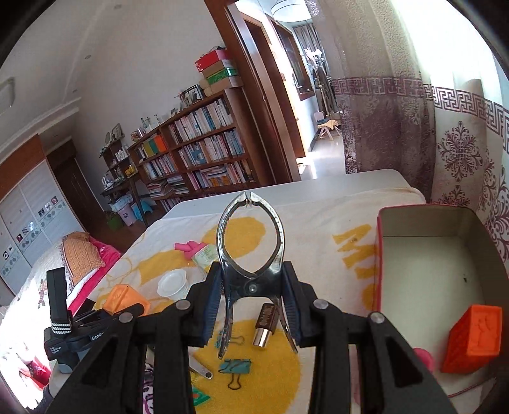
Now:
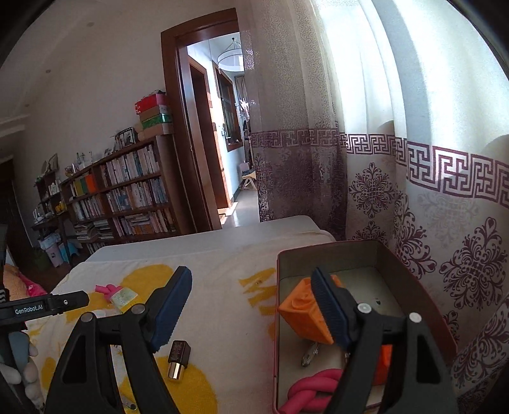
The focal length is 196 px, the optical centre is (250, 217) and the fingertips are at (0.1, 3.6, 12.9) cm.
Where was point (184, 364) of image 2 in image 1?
[272, 330]
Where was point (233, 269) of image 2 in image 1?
[327, 223]
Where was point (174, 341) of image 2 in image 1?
[264, 304]
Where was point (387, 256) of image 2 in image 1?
[479, 230]
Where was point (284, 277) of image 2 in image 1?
[383, 236]
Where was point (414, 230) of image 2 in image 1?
[507, 207]
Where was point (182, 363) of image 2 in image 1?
[271, 329]
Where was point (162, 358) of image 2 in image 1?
[249, 322]
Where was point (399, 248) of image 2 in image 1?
[491, 224]
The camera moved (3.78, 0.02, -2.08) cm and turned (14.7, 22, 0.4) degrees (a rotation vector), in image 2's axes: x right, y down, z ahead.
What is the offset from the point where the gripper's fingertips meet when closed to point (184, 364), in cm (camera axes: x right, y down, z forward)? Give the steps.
Match in image 1: (272, 330)
Lens distortion: too large to triangulate
Depth by eye ~ 17.5 cm
Right of the camera ~ -7.9 cm
Down from the camera ~ 17.6 cm
Offset = (right, down, depth) - fingertips = (-7.9, 17.6, 17.5) - (0.1, 3.6, 12.9) = (-8.0, 14.0, 4.6) cm
Between the fingers? no
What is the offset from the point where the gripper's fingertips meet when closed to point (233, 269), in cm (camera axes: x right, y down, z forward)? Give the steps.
Match in image 1: (327, 223)
Lens distortion: too large to triangulate
Depth by eye ~ 37.3 cm
Right of the camera ~ -3.2 cm
Down from the camera ~ 10.1 cm
Offset = (right, down, depth) - fingertips = (-3.2, 10.1, 37.3) - (0.1, 3.6, 12.9) = (-3.3, 6.5, 24.4) cm
Between the fingers? no
